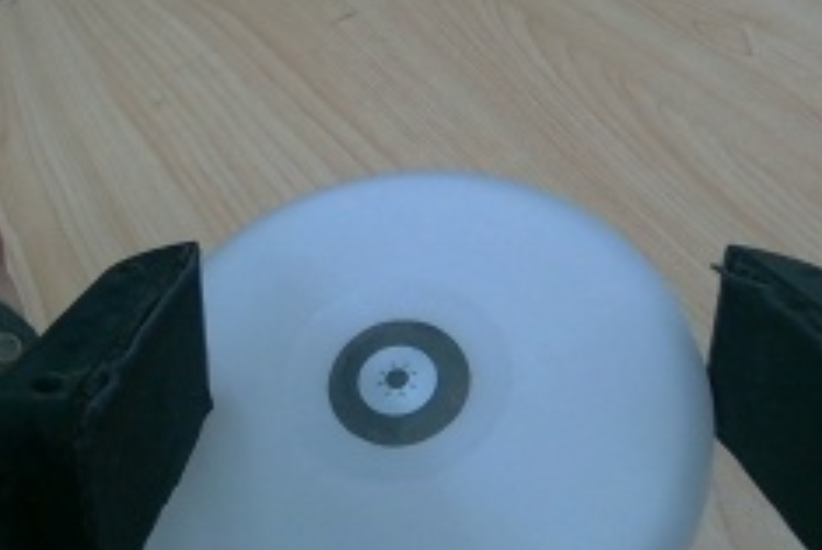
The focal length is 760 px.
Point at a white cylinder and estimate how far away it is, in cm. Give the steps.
Location: (435, 509)
Endpoints: (211, 418), (708, 418)
Apparent span = 708 - 211 = 497 px
True span: about 6.3 cm
Distance from the camera = focal length * true span / apparent span = 760 * 6.3 / 497 = 9.6 cm
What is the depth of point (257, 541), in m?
0.091
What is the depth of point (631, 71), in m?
0.321
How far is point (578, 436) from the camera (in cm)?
9.3
